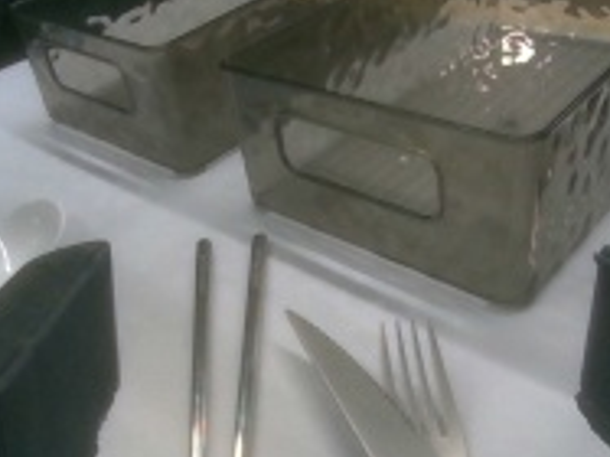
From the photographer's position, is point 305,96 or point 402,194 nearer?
point 305,96

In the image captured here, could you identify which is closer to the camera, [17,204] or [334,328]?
[334,328]

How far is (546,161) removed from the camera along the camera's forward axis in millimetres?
241

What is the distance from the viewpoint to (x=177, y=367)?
0.903 ft

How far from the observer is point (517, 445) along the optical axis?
0.228m

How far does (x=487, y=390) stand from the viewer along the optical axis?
24.7cm

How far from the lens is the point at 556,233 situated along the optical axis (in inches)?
10.69

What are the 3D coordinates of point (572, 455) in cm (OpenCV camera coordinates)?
(8.3, 7.1, 22.2)

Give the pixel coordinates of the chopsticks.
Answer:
[246,399]

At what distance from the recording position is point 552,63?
44.5 cm

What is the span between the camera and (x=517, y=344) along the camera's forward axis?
0.863ft

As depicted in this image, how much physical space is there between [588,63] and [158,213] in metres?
0.276

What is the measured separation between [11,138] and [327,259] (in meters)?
0.259

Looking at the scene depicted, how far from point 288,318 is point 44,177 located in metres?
0.219

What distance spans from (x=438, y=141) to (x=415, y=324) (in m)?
0.073

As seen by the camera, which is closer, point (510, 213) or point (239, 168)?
point (510, 213)

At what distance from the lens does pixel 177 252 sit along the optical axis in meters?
0.337

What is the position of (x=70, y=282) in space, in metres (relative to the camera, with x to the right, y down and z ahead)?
(-0.029, 0.007, 0.088)
